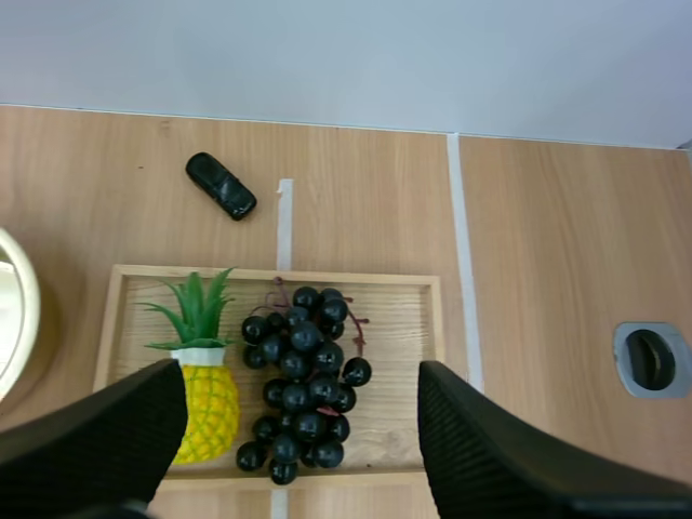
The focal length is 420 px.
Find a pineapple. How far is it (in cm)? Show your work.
Position in the image: (210, 386)
Edge pixels: (187, 279), (198, 462)
Span in the image = √((198 - 187)² + (462 - 279)²) = 183 px
True span ≈ 11.8 cm
Depth = focal length × true span / span in the image = 420 × 11.8 / 183 = 27.1 cm
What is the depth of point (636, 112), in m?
0.392
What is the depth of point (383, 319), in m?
0.353
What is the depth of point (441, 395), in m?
0.095
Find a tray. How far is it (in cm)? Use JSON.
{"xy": [402, 305], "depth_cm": 35.8}
